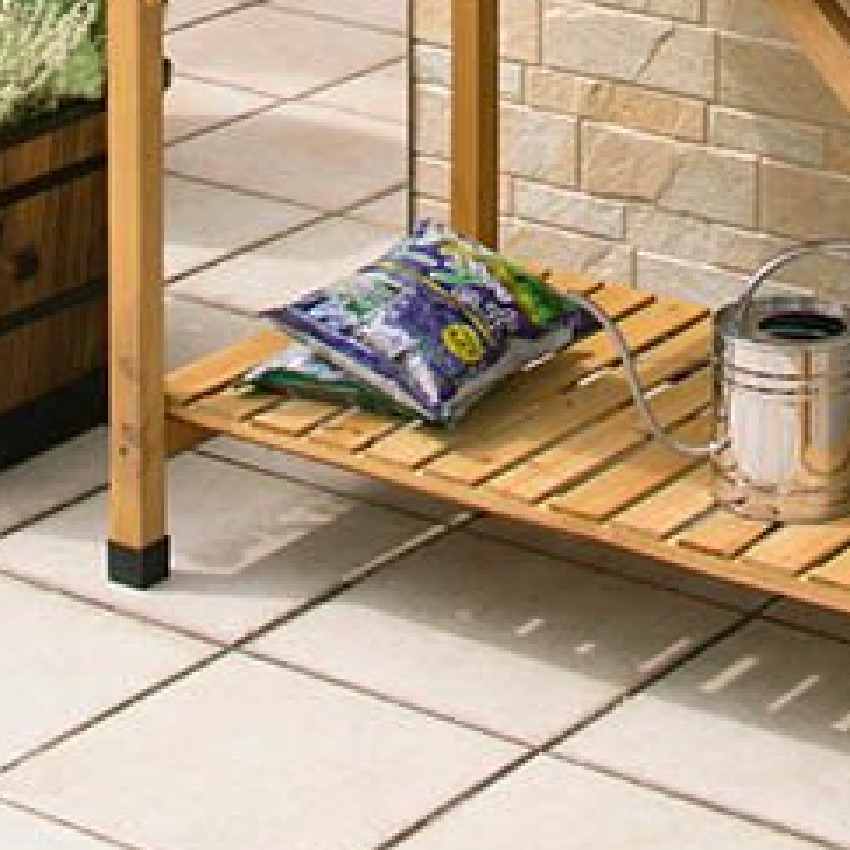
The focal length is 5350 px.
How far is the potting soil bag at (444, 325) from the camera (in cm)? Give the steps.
Opposite edges: (249, 377), (598, 327)
True size ≈ 37.4 cm
Apparent size = √((598 - 249)² + (377 - 327)²) = 353 px
Depth = focal length × true size / apparent size = 5350 × 37.4 / 353 = 566.8 cm
